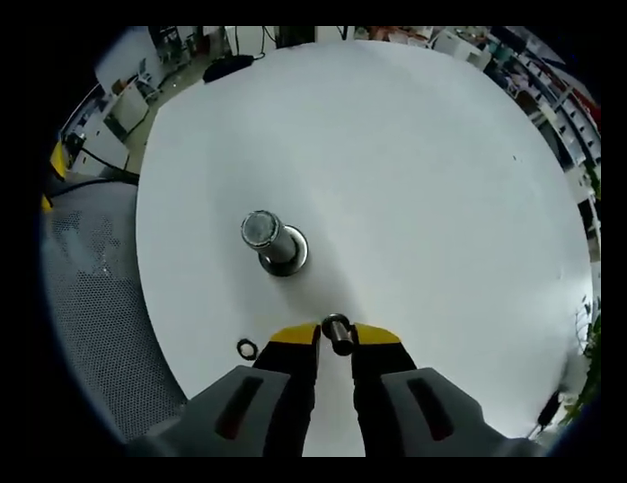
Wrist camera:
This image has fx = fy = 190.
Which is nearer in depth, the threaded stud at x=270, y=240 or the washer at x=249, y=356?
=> It's the threaded stud.
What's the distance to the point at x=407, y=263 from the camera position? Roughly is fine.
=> 15 cm from the camera.
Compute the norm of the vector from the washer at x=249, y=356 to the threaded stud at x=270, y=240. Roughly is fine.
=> Approximately 11 cm.
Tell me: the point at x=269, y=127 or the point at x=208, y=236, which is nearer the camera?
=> the point at x=208, y=236
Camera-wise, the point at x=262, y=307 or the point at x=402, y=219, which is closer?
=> The point at x=262, y=307 is nearer the lens.
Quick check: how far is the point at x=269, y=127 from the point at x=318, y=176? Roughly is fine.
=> Straight line: 9 cm.
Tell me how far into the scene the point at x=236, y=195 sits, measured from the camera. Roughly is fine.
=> 16 cm, roughly.
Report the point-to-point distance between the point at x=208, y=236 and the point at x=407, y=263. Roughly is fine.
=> roughly 17 cm
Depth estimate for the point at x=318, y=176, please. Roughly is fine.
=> I'd say 16 cm.
